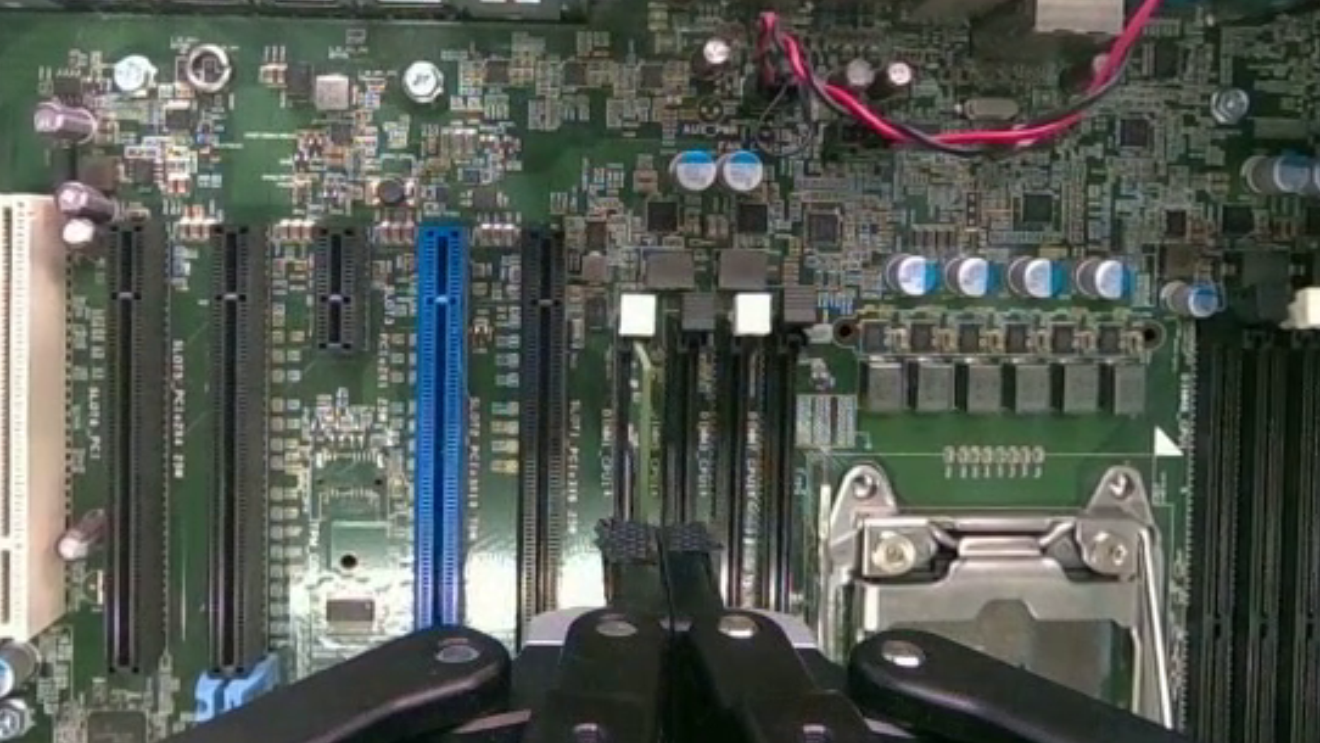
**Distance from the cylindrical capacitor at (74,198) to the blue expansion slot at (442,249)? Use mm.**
71 millimetres

